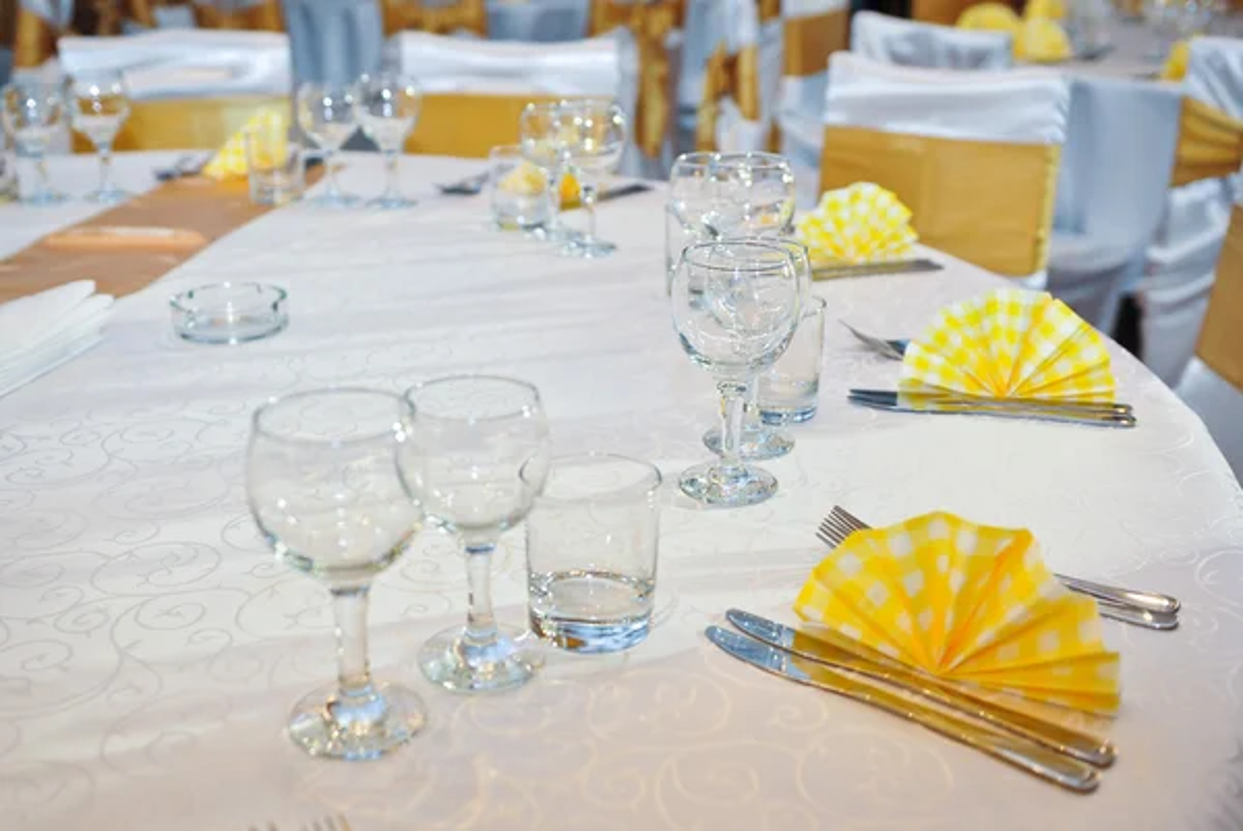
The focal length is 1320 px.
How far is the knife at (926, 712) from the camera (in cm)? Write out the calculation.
Opposite edges: (706, 631), (1099, 784)
True size across the line of sight: about 22.1 cm
Apparent size = sqrt((1099 - 706)^2 + (784 - 631)^2) = 422 px
Distance = focal length * true size / apparent size = 1320 * 22.1 / 422 = 69.1 cm
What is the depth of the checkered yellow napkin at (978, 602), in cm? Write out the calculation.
Opposite edges: (805, 579), (1120, 666)
True size across the line of sight: about 18.2 cm
Apparent size = sqrt((1120 - 805)^2 + (666 - 579)^2) = 327 px
Distance = focal length * true size / apparent size = 1320 * 18.2 / 327 = 73.5 cm
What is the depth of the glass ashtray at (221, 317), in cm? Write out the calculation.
Opposite edges: (171, 317), (288, 312)
True size across the line of sight: about 12.0 cm
Apparent size = sqrt((288 - 171)^2 + (317 - 312)^2) = 117 px
Distance = focal length * true size / apparent size = 1320 * 12.0 / 117 = 135.4 cm
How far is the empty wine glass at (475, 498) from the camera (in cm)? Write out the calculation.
Opposite edges: (473, 374), (473, 691)
True size across the line of sight: about 16.7 cm
Apparent size = 691 - 374 = 317 px
Distance = focal length * true size / apparent size = 1320 * 16.7 / 317 = 69.5 cm
